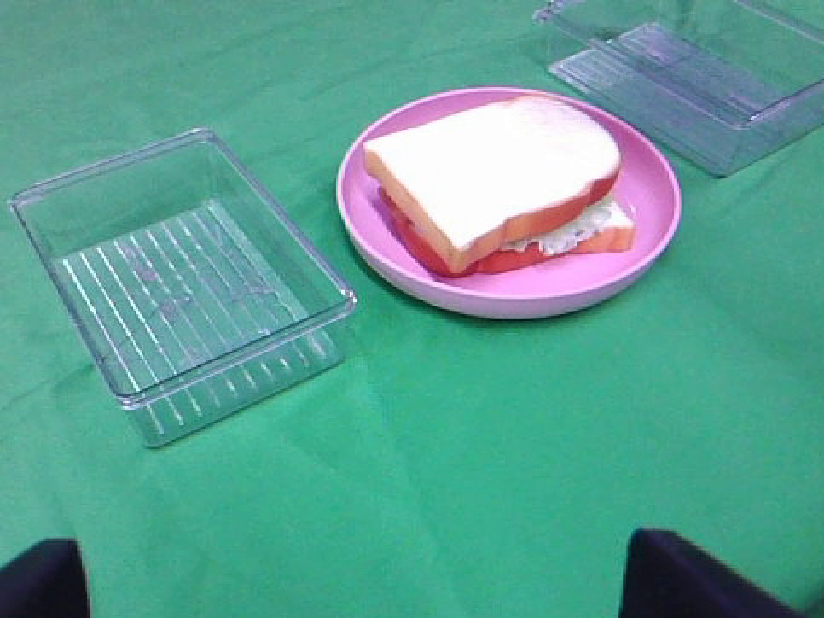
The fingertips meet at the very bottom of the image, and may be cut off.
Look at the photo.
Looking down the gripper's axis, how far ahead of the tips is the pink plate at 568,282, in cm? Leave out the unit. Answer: 38.6
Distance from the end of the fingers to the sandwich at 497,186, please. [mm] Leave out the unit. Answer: 412
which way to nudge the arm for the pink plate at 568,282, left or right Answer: right
